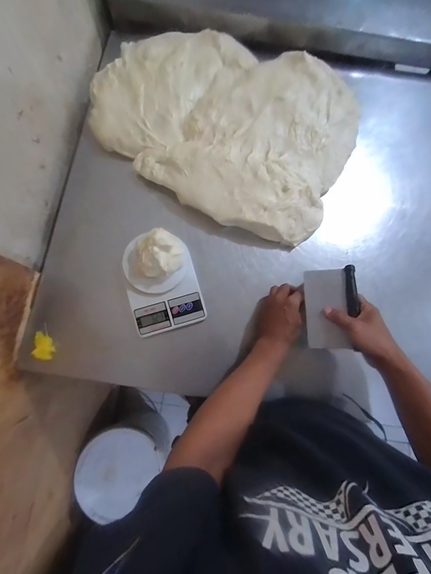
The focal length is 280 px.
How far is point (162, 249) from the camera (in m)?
0.529
